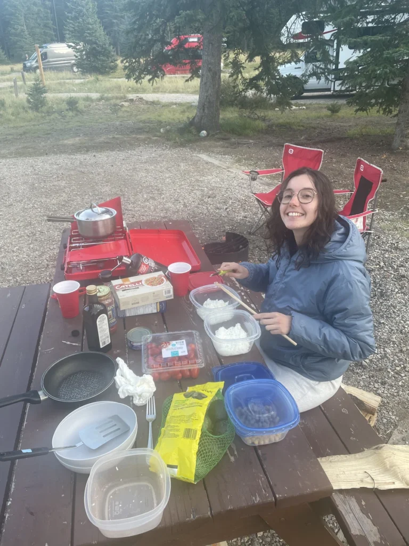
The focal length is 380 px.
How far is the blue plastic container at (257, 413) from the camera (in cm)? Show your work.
Edges: (226, 412), (299, 413)
Actual size ≈ 27.0 cm
Size in pixels = √((299 - 226)² + (413 - 412)²) = 73 px
Depth = focal length × actual size / size in pixels = 380 × 27.0 / 73 = 140.5 cm
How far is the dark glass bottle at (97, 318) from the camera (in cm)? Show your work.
Edges: (91, 285), (101, 352)
Actual size ≈ 30.5 cm
Size in pixels = √((101 - 91)² + (352 - 285)²) = 68 px
Depth = focal length × actual size / size in pixels = 380 × 30.5 / 68 = 170.4 cm
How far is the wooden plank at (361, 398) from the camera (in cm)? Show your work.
Edges: (341, 386), (381, 400)
Actual size ≈ 25.9 cm
Size in pixels = √((381 - 341)² + (400 - 386)²) = 42 px
Depth = focal length × actual size / size in pixels = 380 × 25.9 / 42 = 234.3 cm
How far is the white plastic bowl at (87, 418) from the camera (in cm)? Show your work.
Edges: (55, 457), (134, 410)
Actual size ≈ 31.9 cm
Size in pixels = √((134 - 55)² + (457 - 410)²) = 92 px
Depth = focal length × actual size / size in pixels = 380 × 31.9 / 92 = 131.8 cm
